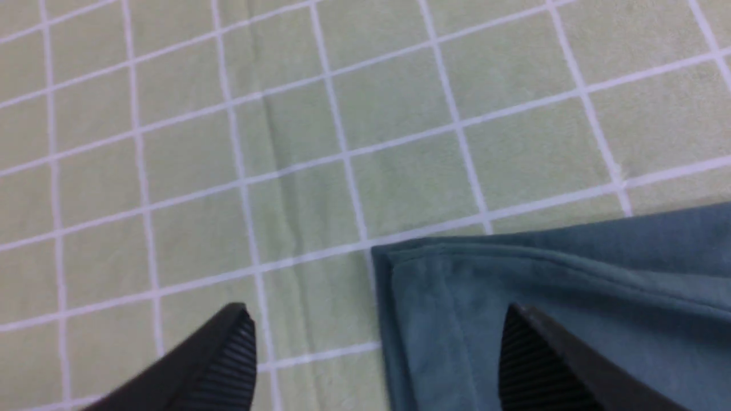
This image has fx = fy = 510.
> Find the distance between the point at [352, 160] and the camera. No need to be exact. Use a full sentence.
The point at [352, 160] lies at roughly 11 inches from the camera.
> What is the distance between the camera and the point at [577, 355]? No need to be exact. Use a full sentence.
From where the picture was taken, the point at [577, 355] is about 4 inches away.
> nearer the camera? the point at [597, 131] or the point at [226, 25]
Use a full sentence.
Checking the point at [597, 131] against the point at [226, 25], the one with less depth is the point at [597, 131].
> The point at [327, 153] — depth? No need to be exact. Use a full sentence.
The distance from the camera to the point at [327, 153] comes out to 11 inches.
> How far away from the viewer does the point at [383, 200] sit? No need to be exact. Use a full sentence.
The distance between the lens and the point at [383, 200] is 11 inches.
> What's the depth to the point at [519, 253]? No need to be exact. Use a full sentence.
From the look of it, the point at [519, 253] is 10 inches from the camera.
